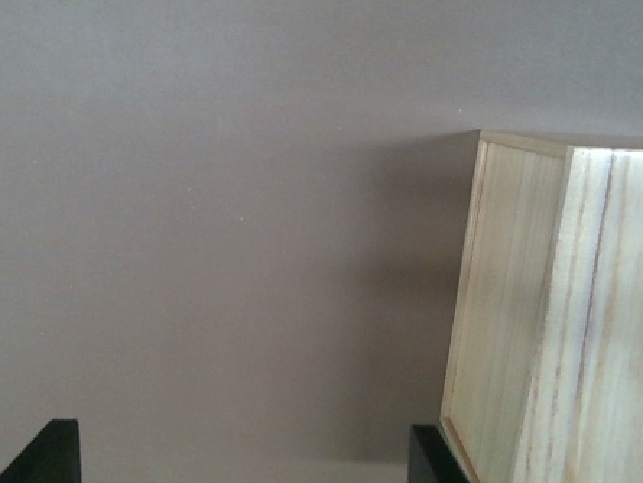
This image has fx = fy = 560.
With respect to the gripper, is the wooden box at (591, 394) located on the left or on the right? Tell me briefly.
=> Right, as far as I can tell.
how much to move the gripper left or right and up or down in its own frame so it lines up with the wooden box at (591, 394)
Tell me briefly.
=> You'd move 25.1 centimeters right and 7.6 centimeters down.
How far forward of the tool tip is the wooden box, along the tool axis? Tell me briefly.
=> About 26.1 centimeters.
